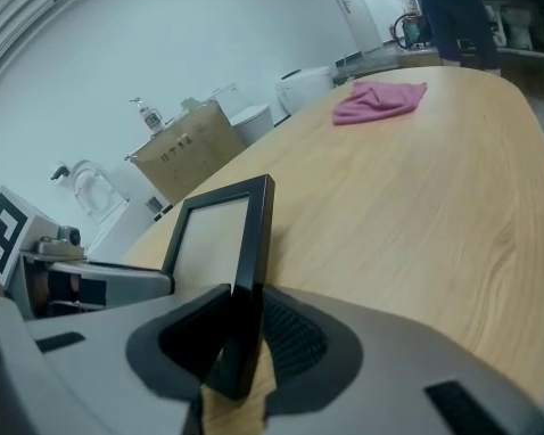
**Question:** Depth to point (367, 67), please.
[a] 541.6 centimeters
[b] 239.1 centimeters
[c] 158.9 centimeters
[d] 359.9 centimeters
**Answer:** [c] 158.9 centimeters

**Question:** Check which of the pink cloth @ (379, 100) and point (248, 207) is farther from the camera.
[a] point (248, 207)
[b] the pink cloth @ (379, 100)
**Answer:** [b] the pink cloth @ (379, 100)

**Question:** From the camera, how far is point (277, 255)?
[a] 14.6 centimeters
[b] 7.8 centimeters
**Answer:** [a] 14.6 centimeters

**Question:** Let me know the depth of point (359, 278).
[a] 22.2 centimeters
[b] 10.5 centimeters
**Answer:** [b] 10.5 centimeters

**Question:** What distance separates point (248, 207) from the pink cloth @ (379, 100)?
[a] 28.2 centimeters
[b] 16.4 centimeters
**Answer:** [a] 28.2 centimeters

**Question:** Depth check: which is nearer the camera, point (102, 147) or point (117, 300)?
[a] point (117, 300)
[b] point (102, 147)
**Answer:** [a] point (117, 300)

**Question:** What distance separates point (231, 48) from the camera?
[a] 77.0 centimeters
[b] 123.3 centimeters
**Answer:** [b] 123.3 centimeters

